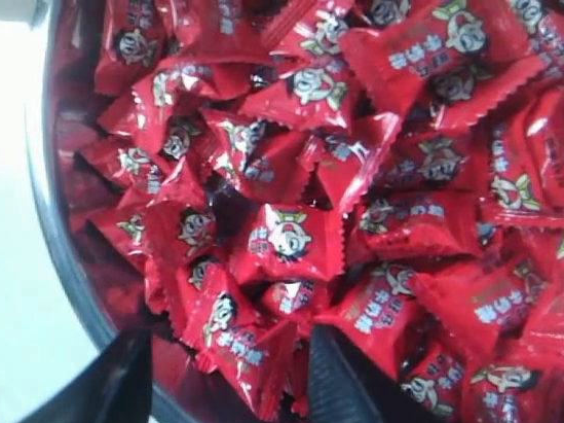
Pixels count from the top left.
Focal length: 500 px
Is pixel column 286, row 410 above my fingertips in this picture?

No.

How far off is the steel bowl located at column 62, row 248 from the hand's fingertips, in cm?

Around 7.8 cm to the steel bowl located at column 62, row 248.

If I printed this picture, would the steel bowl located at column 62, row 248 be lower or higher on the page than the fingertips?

The steel bowl located at column 62, row 248 is higher in the picture.

